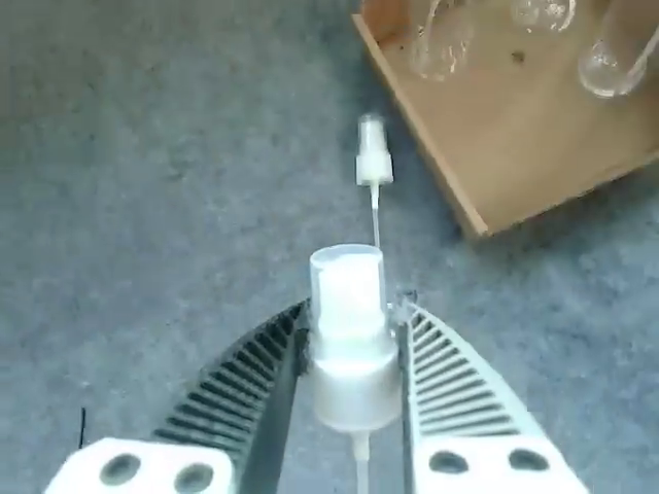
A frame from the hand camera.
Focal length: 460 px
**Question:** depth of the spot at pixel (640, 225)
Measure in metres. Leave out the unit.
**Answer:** 0.270

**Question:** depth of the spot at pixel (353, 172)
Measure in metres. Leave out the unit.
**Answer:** 0.304

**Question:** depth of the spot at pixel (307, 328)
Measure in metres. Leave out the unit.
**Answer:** 0.125

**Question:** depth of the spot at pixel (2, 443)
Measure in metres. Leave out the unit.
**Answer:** 0.331

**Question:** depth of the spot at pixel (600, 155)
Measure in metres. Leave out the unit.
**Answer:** 0.276

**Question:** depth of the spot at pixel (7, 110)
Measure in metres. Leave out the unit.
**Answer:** 0.357

